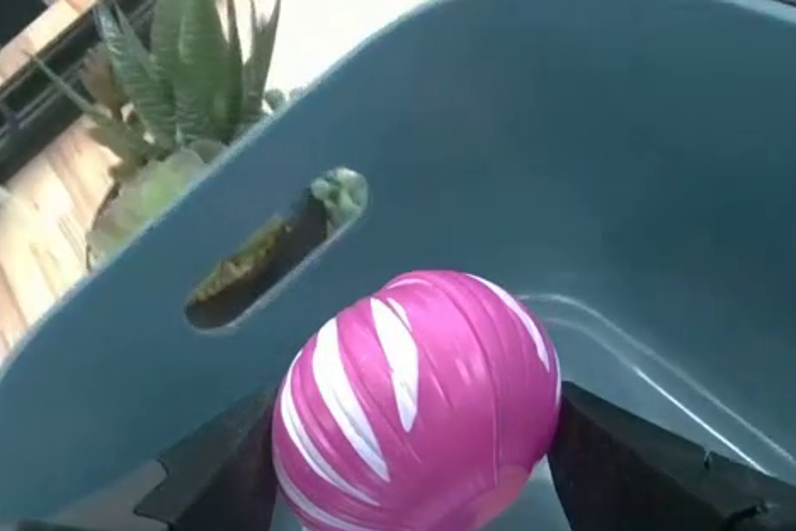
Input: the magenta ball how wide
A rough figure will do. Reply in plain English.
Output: The magenta ball measures 0.05 metres across.
